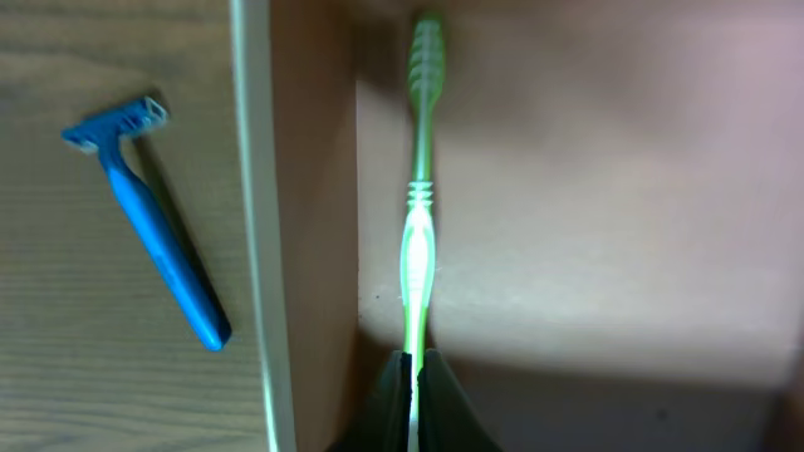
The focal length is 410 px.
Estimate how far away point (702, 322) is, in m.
0.170
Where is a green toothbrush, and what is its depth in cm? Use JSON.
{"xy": [425, 62], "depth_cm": 14.8}
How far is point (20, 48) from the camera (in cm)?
16.9
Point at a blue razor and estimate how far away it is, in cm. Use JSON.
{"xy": [123, 123], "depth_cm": 16.4}
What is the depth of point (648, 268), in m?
0.166
